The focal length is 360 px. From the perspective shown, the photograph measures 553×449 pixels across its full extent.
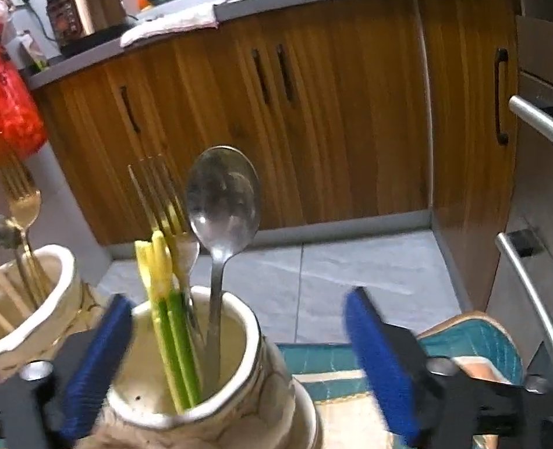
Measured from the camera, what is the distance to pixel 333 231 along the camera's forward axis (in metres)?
1.162

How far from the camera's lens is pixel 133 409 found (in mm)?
127

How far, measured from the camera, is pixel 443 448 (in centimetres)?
5.2

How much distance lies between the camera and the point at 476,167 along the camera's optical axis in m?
0.633

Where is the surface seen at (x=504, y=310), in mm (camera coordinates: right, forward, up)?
(419, 547, -161)

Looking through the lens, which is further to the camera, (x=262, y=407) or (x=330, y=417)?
(x=330, y=417)

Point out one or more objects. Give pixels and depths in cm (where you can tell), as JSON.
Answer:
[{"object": "steel spoon", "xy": [223, 205], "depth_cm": 16.1}, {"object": "fork", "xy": [159, 199]}]

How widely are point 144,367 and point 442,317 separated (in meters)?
0.867

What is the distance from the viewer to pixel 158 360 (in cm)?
18.2

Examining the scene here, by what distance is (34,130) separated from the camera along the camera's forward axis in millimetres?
794

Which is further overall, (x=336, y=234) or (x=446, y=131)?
(x=336, y=234)

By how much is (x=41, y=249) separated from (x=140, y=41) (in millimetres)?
839

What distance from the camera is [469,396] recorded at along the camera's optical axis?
0.064 meters

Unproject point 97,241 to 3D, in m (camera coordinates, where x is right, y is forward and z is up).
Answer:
(-0.699, 1.284, -0.072)

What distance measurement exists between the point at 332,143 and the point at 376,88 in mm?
200

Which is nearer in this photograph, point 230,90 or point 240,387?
point 240,387

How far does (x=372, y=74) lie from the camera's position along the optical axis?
85.7 centimetres

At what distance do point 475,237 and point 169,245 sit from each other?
0.719 metres
